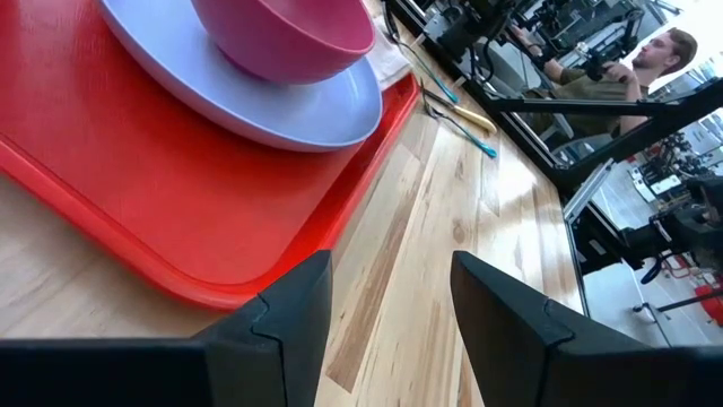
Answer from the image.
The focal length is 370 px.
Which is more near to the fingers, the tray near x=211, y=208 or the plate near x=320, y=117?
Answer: The tray
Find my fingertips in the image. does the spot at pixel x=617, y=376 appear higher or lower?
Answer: Lower
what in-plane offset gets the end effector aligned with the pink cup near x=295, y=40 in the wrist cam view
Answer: Left 5 cm, up 8 cm
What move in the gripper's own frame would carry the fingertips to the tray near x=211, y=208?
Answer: Left 10 cm, down 2 cm, forward 11 cm
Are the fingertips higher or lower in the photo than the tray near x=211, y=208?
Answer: Lower
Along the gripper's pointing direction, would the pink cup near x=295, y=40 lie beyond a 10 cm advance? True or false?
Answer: True
